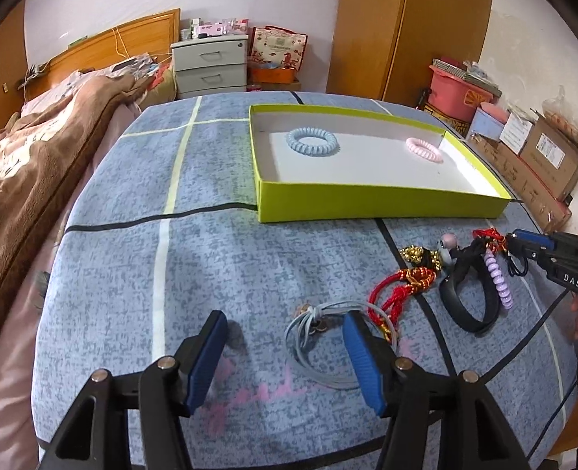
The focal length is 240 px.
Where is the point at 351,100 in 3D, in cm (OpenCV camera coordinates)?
(10.9, -23.5, 36.6)

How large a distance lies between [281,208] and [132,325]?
11.5 centimetres

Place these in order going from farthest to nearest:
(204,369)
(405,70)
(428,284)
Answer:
(405,70) > (428,284) > (204,369)

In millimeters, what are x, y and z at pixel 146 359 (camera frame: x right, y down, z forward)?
(-73, 62, 96)

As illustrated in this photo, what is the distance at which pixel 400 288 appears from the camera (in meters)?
0.12

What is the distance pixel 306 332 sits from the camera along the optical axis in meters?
0.12

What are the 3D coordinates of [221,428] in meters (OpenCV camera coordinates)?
(-0.030, 0.086, 0.080)

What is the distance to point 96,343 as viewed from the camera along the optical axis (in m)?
0.09

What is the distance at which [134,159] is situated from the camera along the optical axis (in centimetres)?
21.0

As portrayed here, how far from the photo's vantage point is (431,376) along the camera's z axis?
65 millimetres

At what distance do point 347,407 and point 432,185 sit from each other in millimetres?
227

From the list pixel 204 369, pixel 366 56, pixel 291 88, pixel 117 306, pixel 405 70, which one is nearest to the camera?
pixel 204 369

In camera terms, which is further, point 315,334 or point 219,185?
point 219,185

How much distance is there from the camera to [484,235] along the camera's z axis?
0.563 feet

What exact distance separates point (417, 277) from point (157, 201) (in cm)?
19.8

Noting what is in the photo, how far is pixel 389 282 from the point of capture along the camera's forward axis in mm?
142

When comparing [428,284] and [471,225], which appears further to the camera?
[471,225]

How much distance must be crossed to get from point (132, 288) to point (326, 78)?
6.367ft

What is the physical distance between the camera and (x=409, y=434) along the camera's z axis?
0.04m

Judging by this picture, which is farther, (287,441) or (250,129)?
(250,129)

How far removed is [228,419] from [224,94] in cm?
42.2

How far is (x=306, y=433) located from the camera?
82 millimetres
